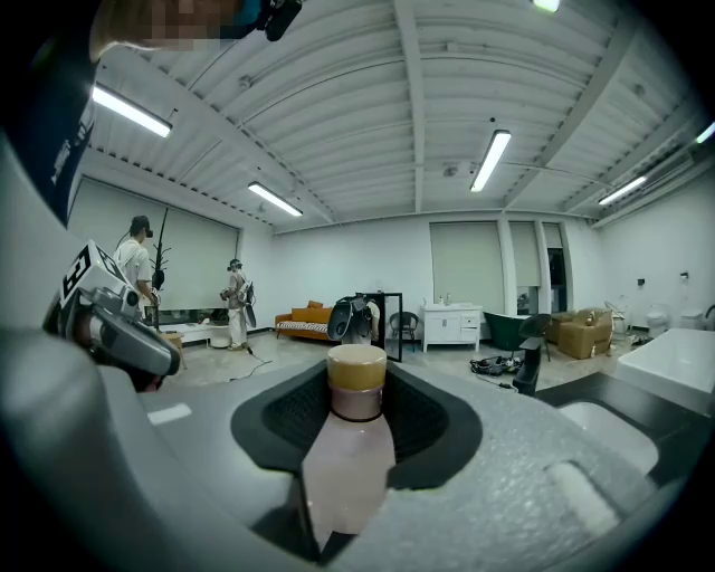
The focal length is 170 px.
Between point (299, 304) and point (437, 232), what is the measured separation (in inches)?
139.15

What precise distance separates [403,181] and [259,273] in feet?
12.63

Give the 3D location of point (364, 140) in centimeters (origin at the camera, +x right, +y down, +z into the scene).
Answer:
(7.1, -169.1, 167.6)

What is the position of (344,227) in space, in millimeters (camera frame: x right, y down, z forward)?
(-328, -1245, 3792)

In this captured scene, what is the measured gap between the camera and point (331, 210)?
11.562 feet

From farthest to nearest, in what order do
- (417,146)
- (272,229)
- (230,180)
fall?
(272,229) → (230,180) → (417,146)

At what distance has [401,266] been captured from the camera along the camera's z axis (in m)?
3.36

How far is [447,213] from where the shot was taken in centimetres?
318.4

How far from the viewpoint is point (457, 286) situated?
3100 millimetres

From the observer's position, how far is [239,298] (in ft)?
8.32

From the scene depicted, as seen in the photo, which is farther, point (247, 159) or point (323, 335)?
point (323, 335)

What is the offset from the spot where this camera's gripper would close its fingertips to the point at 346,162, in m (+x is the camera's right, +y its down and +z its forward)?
(-0.160, -1.712, 1.966)

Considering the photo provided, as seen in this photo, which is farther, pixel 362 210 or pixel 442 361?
pixel 362 210

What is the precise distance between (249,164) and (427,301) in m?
3.78

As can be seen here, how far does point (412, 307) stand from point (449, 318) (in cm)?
77.8

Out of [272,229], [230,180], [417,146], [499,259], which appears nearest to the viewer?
[417,146]

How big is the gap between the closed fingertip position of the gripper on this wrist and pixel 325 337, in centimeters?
328.5

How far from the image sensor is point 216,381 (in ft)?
4.61

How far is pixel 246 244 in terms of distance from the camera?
3.54 meters

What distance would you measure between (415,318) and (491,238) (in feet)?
7.77

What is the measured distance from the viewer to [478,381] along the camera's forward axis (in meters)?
1.53

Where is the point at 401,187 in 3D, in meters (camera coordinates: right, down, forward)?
(0.738, -1.622, 2.645)

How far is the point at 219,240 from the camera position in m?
3.02

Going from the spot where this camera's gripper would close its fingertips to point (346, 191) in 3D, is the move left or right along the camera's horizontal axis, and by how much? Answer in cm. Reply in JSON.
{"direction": "left", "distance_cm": 20.7}

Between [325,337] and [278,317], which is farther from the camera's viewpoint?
[278,317]

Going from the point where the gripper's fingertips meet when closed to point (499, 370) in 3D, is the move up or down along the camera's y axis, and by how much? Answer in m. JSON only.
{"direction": "down", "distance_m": 1.020}

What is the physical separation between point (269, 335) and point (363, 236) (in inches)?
126.56
